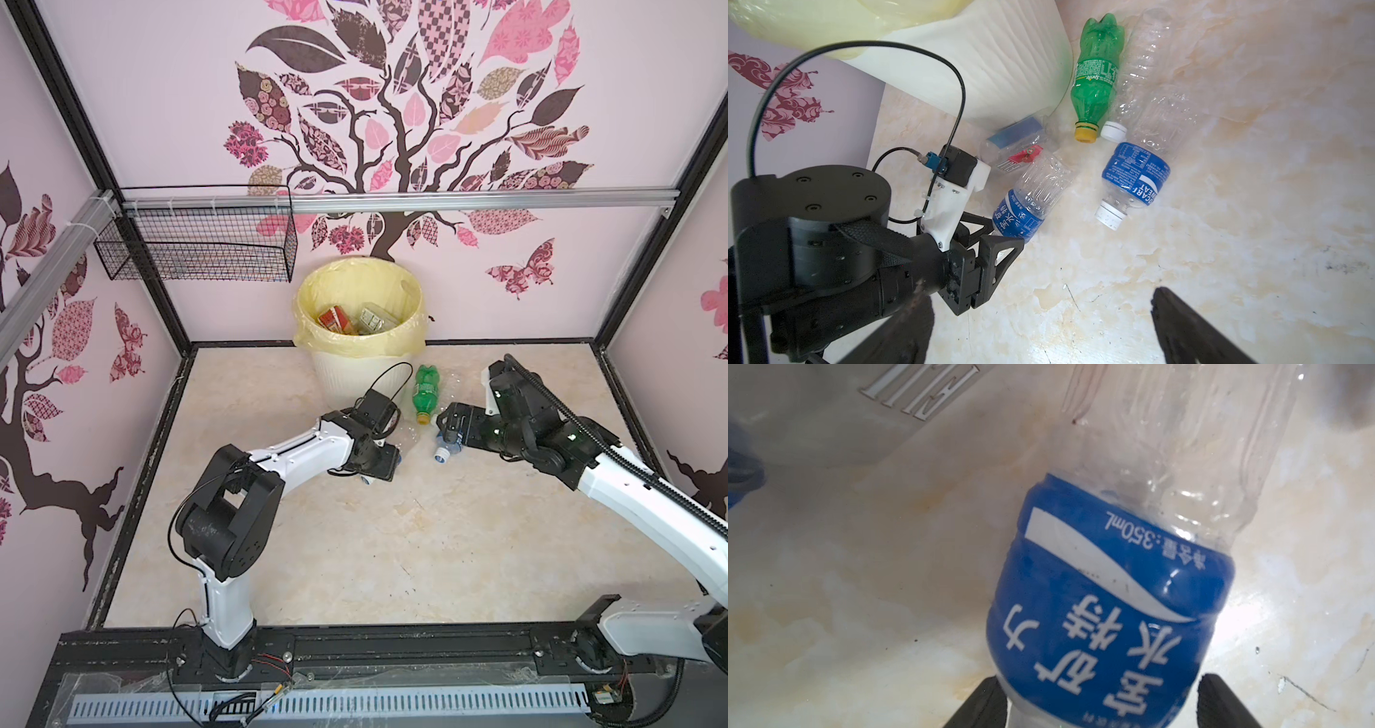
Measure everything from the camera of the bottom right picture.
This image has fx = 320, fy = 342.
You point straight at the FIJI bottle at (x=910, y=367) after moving 0.045 m to the left and 0.082 m up.
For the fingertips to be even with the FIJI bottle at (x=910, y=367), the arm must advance 0.025 m.
